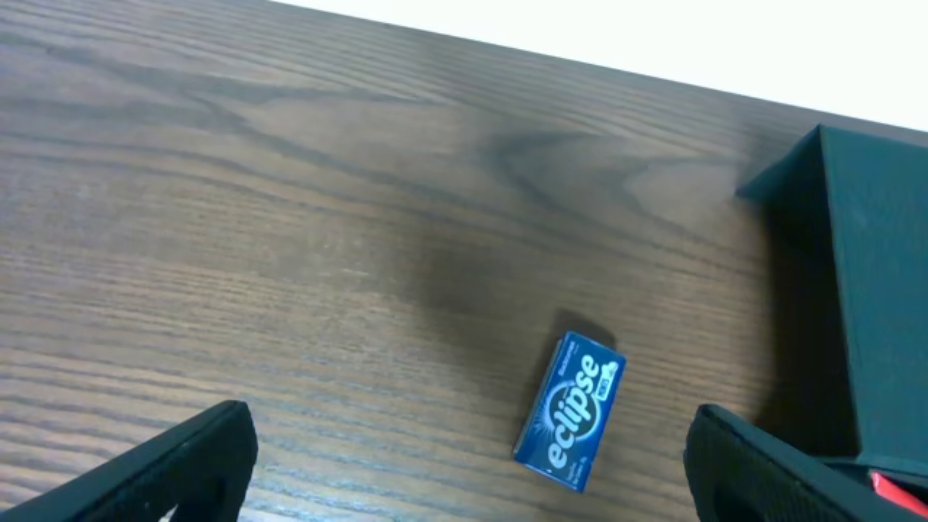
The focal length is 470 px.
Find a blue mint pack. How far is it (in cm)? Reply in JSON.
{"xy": [573, 412], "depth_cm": 25.4}
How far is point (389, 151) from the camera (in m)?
0.320
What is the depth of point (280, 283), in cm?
28.2
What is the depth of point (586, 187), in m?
0.329
